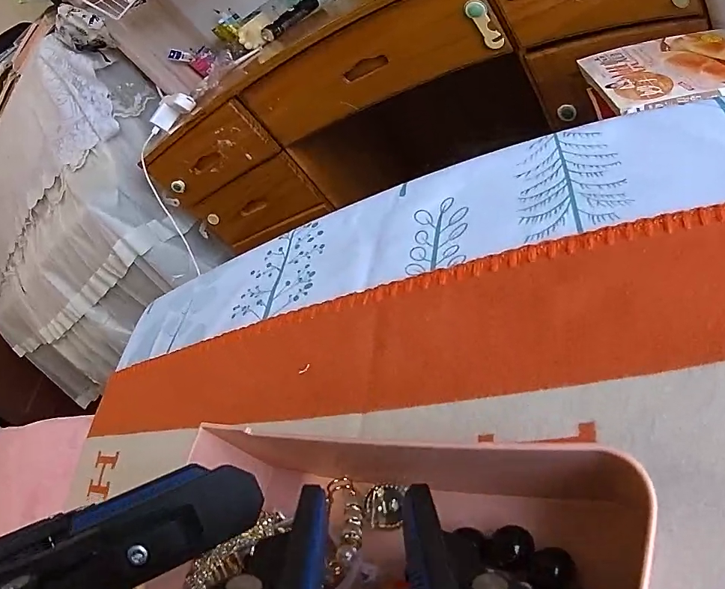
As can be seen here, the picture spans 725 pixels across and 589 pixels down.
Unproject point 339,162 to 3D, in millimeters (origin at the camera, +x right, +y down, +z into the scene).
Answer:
(-50, -298, 1000)

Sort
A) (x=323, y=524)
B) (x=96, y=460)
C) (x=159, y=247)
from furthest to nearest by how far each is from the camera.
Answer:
(x=159, y=247)
(x=96, y=460)
(x=323, y=524)

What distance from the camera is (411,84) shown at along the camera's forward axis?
739 millimetres

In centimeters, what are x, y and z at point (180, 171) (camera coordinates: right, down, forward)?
(-41.3, -29.5, 97.5)

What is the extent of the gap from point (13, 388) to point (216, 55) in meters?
2.668

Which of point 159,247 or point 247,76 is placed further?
point 159,247

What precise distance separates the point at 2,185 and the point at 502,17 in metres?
1.593

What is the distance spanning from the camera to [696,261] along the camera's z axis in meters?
0.152

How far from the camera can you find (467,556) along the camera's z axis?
8.3 cm

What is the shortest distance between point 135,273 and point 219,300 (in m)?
0.925

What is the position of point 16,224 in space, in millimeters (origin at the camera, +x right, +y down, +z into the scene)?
(-1192, -308, 1259)

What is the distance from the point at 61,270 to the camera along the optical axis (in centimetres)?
122.0

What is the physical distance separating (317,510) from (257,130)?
88.5 cm

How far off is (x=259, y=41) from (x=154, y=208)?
51.8 centimetres

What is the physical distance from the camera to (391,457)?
0.452 feet

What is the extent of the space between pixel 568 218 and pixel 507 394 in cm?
9.9

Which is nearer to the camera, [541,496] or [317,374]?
[541,496]

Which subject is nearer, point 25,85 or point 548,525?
point 548,525

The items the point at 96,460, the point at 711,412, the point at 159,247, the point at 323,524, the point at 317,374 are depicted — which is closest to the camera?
the point at 323,524

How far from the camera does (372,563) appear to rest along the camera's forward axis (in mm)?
142

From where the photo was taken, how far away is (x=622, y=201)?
0.196 meters

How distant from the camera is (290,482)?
7.73 inches

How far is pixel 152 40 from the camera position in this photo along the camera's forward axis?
1046mm
